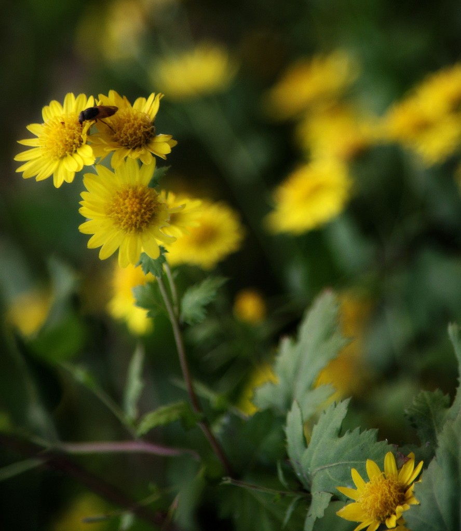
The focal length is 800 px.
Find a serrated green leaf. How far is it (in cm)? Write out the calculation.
Position in the image: (305, 360)
Edges: (280, 410), (335, 297)
Apparent size = √((335 − 280)² + (410 − 297)²) = 126 px
Physical size ≈ 3.5 cm
Depth = focal length × physical size / apparent size = 800 × 3.5 / 126 = 22.2 cm
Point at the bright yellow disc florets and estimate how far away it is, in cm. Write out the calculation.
Position in the image: (134, 208)
Edges: (111, 218), (157, 198)
Apparent size = √((157 − 111)² + (218 − 198)²) = 50 px
Physical size ≈ 1.2 cm
Depth = focal length × physical size / apparent size = 800 × 1.2 / 50 = 19.2 cm
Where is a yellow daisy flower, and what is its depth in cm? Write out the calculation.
Position in the image: (124, 213)
Edges: (103, 166), (138, 260)
Apparent size = √((138 − 103)² + (260 − 166)²) = 100 px
Physical size ≈ 2.4 cm
Depth = focal length × physical size / apparent size = 800 × 2.4 / 100 = 19.2 cm
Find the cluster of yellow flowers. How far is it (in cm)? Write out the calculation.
Position in the image: (125, 190)
Edges: (53, 101), (206, 268)
Apparent size = √((206 − 53)² + (268 − 101)²) = 226 px
Physical size ≈ 5.5 cm
Depth = focal length × physical size / apparent size = 800 × 5.5 / 226 = 19.5 cm
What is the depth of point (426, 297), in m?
0.331
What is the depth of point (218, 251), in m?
0.284
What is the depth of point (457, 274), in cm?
32.4
